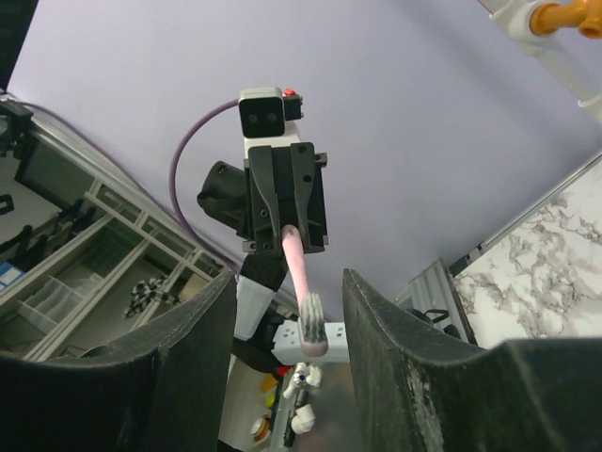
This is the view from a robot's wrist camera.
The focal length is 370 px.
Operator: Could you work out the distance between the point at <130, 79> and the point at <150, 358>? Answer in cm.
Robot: Just about 76.5 cm.
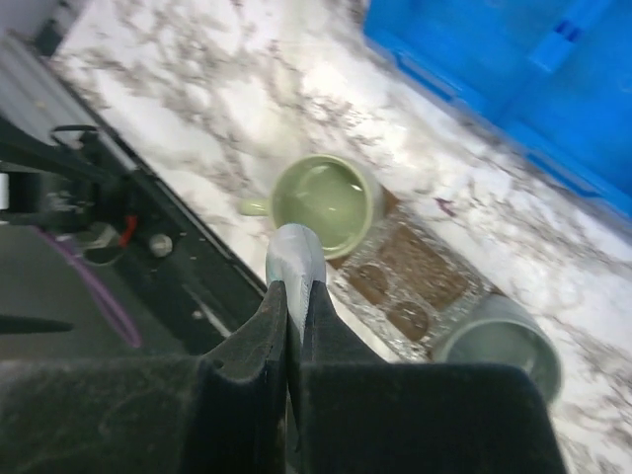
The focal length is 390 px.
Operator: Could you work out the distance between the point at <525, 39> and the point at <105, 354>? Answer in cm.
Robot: Just about 63.6 cm.
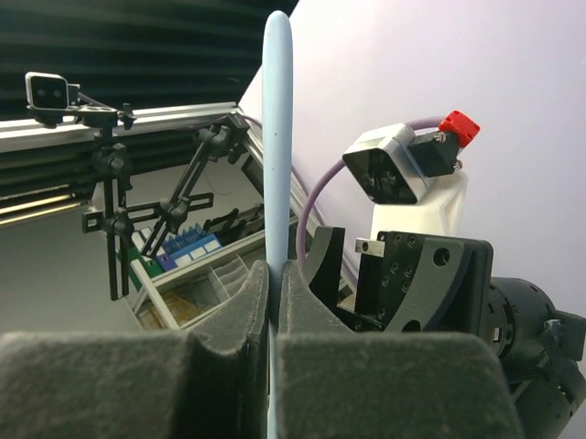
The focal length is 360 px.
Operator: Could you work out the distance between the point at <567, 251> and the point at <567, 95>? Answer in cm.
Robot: Just about 20.6 cm.
